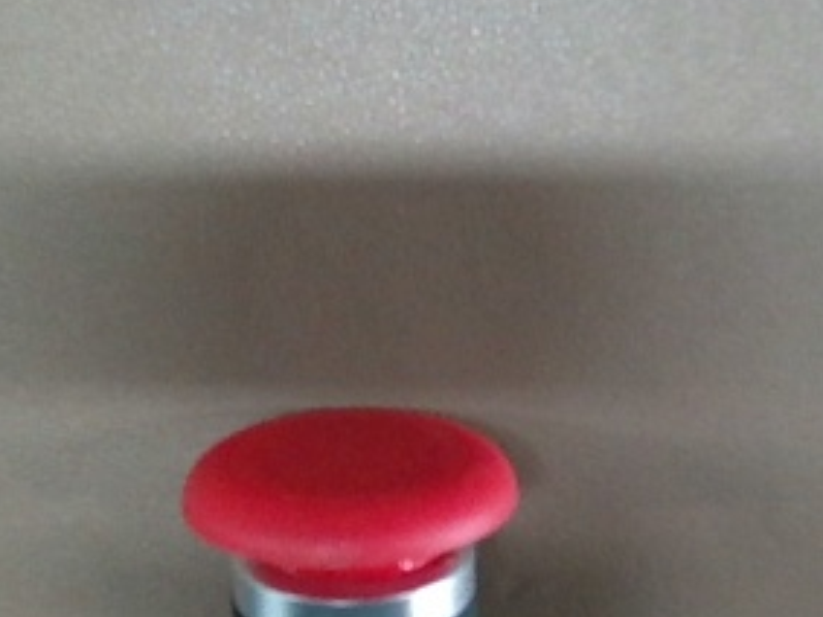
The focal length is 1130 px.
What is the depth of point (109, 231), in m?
0.14
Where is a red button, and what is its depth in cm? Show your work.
Location: (353, 502)
Endpoints: (184, 503), (516, 503)
Apparent size = 516 - 184 = 332 px
Physical size ≈ 3.9 cm
Distance = focal length · physical size / apparent size = 1130 · 3.9 / 332 = 13.3 cm
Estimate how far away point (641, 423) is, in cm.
15.0
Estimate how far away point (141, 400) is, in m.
0.15
